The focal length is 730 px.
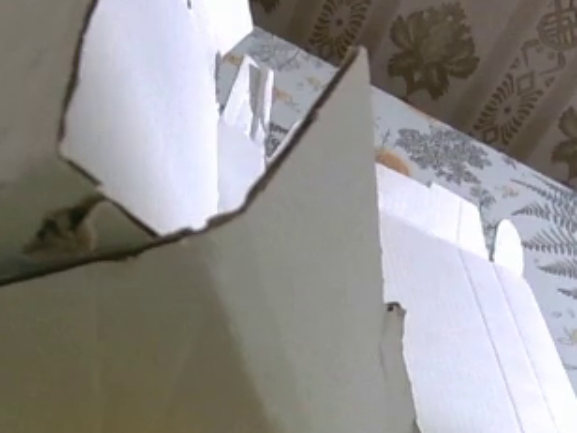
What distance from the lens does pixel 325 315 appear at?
8.3cm

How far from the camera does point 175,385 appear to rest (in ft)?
0.223

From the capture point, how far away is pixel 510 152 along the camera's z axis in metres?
0.566

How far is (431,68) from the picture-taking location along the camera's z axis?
0.550 meters

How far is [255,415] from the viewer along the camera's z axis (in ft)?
0.236

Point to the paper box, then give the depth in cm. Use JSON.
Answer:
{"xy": [162, 375], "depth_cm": 6.7}

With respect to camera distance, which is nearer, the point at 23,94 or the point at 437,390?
the point at 23,94

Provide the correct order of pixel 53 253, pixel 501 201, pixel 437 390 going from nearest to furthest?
pixel 53 253
pixel 437 390
pixel 501 201

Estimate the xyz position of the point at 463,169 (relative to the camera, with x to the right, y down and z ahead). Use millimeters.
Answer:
(110, -29, 463)

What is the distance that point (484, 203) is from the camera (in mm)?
441

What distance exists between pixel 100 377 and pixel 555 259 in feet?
1.300

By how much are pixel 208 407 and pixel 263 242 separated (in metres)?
0.018

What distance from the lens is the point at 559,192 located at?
49.5 cm

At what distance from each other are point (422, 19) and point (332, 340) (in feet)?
1.579

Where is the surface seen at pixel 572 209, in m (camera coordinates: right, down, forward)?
(0.188, -0.005, 0.483)

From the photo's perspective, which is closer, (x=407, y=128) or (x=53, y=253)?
(x=53, y=253)

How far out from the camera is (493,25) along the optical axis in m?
0.522

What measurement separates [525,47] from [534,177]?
0.095 meters
